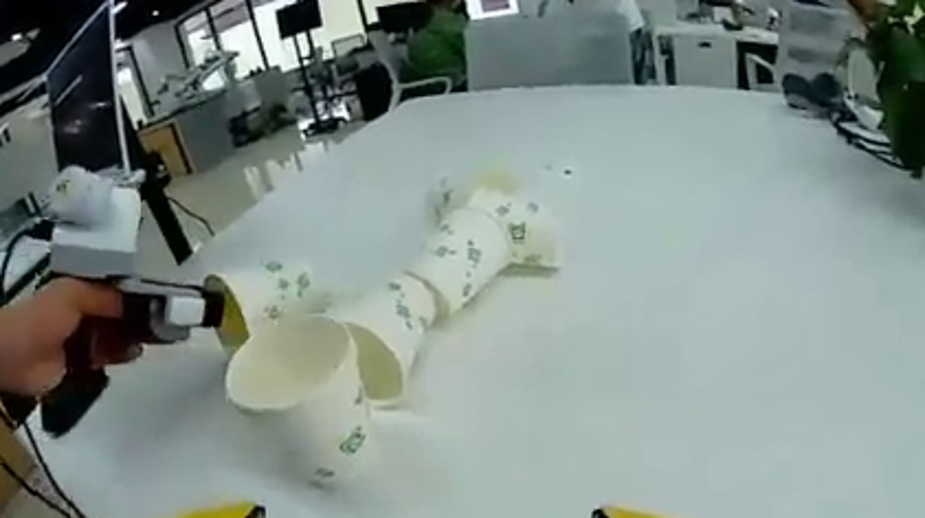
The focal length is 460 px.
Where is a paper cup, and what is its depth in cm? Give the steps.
Position in the image: (293, 374)
Endpoints: (257, 331), (373, 451)
Size in pixels = sqrt((373 - 257)^2 + (451 - 331)^2) = 167 px
Actual size: about 10.1 cm
Distance from the camera = focal length * actual size / size in pixels = 460 * 10.1 / 167 = 27.8 cm
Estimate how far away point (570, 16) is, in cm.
99.1
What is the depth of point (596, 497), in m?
0.227
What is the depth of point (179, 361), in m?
0.423
